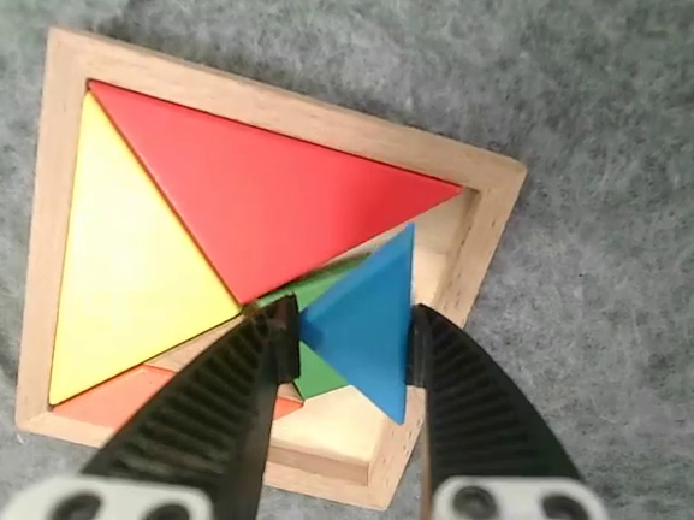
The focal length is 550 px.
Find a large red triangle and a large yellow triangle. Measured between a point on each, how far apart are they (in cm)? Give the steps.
Large red triangle: at (264, 195), depth ≈ 15.0 cm
Large yellow triangle: at (131, 267), depth ≈ 15.7 cm
Gap in the image plane ≈ 4.4 cm
Depth gap = 15.7 - 15.0 = 0.7 cm
Total distance = sqrt(gap in the image plane^2 + depth gap^2) = sqrt(4.4^2 + 0.7^2) = 4.5 cm
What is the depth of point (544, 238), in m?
0.159
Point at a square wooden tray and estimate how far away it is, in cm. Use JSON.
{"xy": [278, 100], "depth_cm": 14.0}
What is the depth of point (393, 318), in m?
0.119
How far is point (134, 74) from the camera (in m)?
0.140
